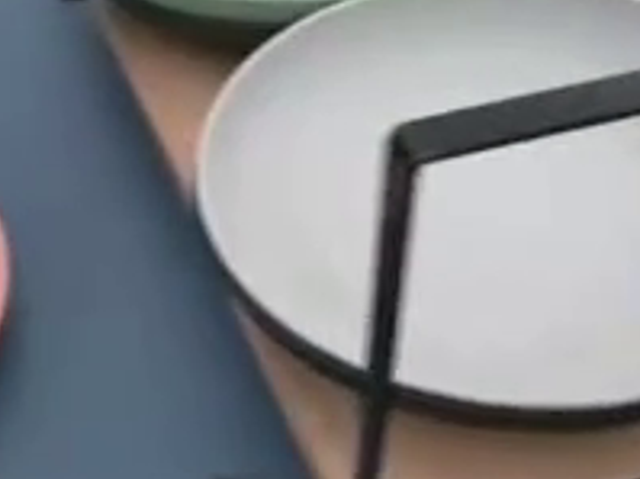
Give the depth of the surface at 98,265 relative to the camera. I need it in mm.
412mm
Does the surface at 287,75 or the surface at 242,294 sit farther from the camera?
The surface at 287,75
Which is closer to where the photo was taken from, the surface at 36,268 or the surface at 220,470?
The surface at 220,470
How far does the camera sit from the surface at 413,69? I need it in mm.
403mm
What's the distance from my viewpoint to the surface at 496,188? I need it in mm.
383mm
